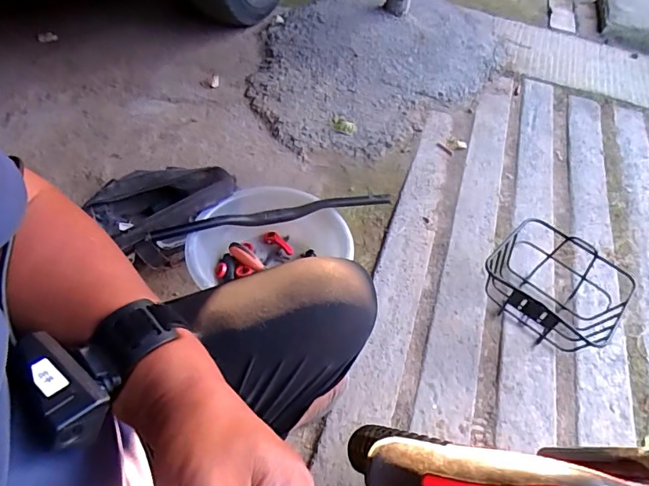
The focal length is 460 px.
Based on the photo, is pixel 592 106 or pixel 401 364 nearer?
pixel 401 364

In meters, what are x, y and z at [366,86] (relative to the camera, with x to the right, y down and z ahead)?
(0.138, -0.516, 1.524)

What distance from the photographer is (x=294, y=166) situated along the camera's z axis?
133.2 centimetres

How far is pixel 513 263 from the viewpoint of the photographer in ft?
3.603

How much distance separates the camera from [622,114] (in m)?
1.526

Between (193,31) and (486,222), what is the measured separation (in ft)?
4.238

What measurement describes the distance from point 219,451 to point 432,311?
0.852m

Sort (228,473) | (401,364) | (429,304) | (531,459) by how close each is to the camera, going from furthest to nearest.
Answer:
(429,304)
(401,364)
(531,459)
(228,473)

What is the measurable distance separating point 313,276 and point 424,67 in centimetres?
132.9

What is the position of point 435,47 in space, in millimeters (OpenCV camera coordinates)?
(392, -691, 1632)

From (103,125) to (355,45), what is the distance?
87.4cm

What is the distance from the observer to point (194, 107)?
143.4 centimetres

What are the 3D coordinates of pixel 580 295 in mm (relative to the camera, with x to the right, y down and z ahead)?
(589, 122, 1064)

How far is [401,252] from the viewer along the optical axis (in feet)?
3.658

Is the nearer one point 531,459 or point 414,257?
point 531,459

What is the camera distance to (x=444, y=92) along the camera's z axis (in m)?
1.524

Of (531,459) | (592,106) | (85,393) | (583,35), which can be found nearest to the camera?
(85,393)

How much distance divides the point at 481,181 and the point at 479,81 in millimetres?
465

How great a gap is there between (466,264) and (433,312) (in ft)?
0.554

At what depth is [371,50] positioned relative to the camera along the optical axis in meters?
1.593

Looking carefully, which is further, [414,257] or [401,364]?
[414,257]

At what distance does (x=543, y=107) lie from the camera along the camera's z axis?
1501mm

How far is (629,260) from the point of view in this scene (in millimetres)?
1154
